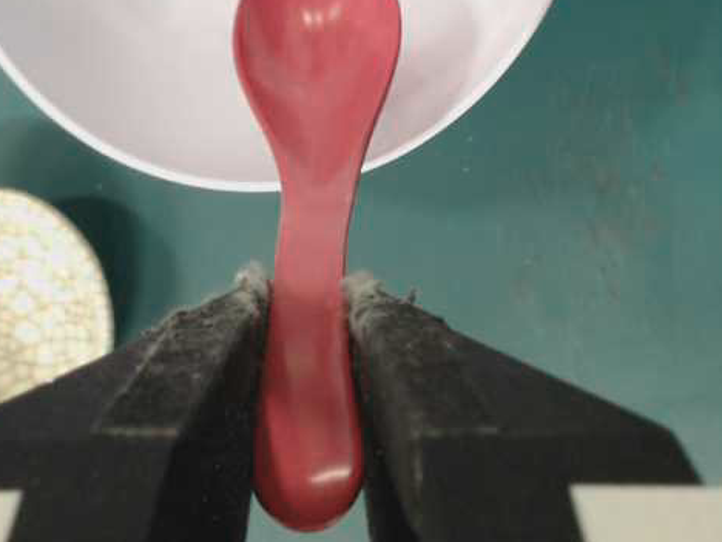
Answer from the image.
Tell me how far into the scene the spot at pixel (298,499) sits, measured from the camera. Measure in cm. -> about 14.2 cm
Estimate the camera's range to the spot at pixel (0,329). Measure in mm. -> about 316 mm
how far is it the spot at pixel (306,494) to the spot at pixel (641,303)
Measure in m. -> about 0.188 m
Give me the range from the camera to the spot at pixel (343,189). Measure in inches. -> about 6.7 in
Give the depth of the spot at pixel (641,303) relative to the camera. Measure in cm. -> about 30.4 cm
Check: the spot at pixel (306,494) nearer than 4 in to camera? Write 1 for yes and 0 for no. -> 0
